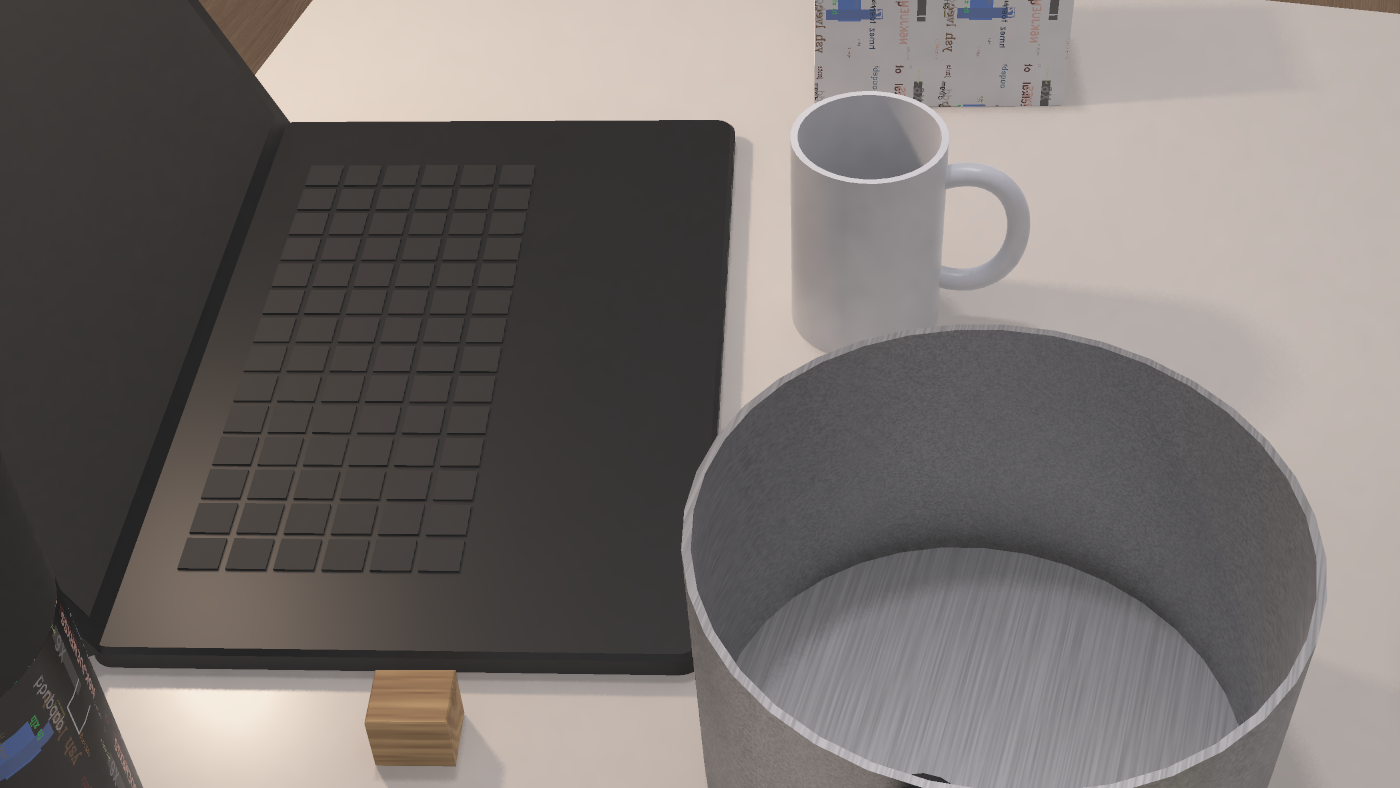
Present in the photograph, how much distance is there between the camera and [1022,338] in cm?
65.7

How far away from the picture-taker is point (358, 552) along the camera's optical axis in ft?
2.394

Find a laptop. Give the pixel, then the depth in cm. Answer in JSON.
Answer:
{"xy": [348, 363], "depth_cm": 81.1}

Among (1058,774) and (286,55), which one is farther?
(286,55)

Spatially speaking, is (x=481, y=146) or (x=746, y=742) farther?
(x=481, y=146)

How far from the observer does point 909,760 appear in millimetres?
659

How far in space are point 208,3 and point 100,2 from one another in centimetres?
188.1

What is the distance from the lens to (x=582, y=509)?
2.438 feet

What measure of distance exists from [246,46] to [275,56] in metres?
1.594

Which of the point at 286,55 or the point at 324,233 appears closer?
the point at 324,233

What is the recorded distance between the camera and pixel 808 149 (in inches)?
31.54

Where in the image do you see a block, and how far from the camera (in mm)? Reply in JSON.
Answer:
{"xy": [414, 718], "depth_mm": 654}

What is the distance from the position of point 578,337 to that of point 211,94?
0.740ft

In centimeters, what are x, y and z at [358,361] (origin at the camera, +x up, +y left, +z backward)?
(1.4, 14.9, -81.2)

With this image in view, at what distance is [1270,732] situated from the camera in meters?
0.547

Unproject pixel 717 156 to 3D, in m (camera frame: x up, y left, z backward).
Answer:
(0.116, -0.009, -0.912)

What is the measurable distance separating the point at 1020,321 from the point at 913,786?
353mm

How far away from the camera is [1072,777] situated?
2.137 ft

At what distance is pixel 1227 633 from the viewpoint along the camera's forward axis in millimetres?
663
